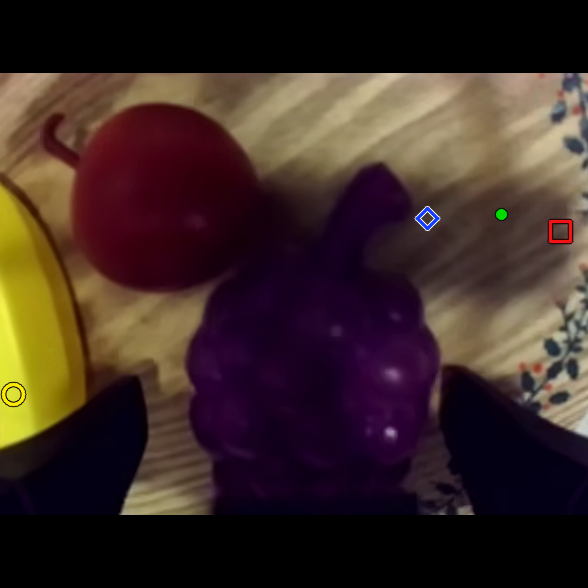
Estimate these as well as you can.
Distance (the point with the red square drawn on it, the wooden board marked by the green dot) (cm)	2.1
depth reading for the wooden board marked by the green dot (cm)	12.9
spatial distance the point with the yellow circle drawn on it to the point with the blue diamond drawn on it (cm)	14.4
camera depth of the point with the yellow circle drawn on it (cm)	12.5
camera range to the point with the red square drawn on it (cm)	12.5
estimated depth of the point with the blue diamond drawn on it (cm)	13.6
